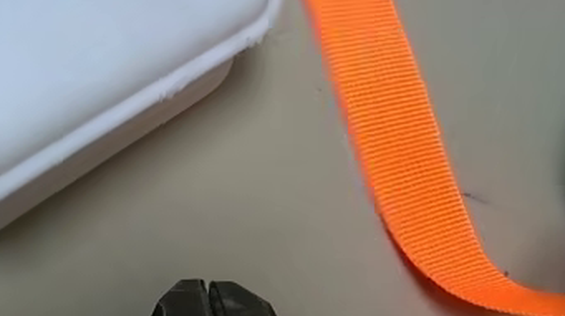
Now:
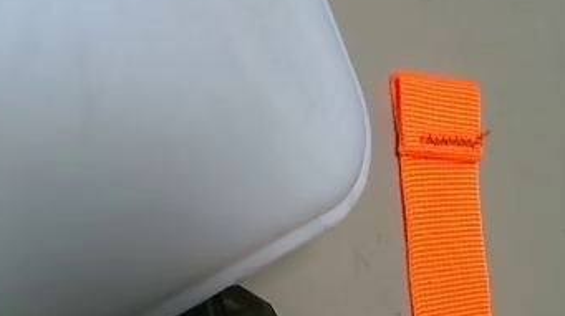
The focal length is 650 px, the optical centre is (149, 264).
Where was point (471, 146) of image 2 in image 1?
out of view
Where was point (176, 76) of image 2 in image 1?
out of view
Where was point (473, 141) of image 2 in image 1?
out of view
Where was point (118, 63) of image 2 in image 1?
out of view
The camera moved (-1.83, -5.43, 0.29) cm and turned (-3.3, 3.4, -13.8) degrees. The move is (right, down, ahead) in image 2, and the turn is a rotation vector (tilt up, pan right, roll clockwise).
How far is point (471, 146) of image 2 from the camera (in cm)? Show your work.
Same point in image 1: out of view, so can't triangulate
Depth ~ 16.2 cm
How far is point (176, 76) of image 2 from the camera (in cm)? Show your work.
Same point in image 1: out of view, so can't triangulate
Depth ~ 10.1 cm
